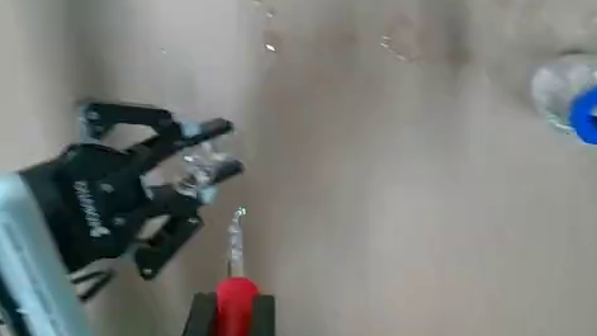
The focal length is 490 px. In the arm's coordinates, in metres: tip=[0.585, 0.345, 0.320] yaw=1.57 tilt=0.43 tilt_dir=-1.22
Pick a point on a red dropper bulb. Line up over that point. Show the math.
Red dropper bulb: at (229, 328)
Where the gripper would land: (394, 123)
Gap right in the image ≈ 0.004 m
Gap up in the image ≈ 0.005 m (as if seen from straight overhead; perspective puts the point's pixel below the landing spot)
Image right, in the arm's axes = (cos(yaw), sin(yaw)) = (cos(1.57), sin(1.57)) = (0.001, 1.000)
Image up, in the arm's axes = (-sin(yaw), cos(yaw)) = (-1.000, 0.001)
Move = gap right × image right + gap up × image up = 0.004 × (0.001, 1.000) + 0.005 × (-1.000, 0.001) = (-0.005, 0.004) m
Target = tip + move = (0.585, 0.345) + (-0.005, 0.004) = (0.580, 0.349) m
Distance to move = √((-0.005)² + 0.004²) = 0.006 m
Lined up to begin with (within 0.02 m)? 0.006 < 0.02, so yes
